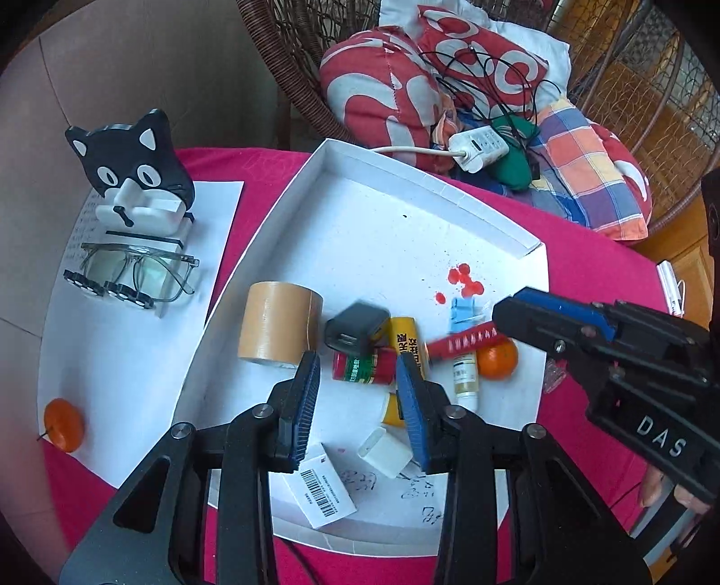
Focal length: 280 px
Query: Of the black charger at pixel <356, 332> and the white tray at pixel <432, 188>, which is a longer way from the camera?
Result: white tray
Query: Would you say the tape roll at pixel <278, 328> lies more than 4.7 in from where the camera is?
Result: yes
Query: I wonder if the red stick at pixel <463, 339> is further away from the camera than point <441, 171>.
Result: no
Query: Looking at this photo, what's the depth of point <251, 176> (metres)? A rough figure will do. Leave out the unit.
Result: 0.24
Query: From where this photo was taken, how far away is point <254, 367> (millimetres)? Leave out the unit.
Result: 188
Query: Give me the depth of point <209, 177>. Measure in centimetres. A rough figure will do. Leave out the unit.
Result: 23
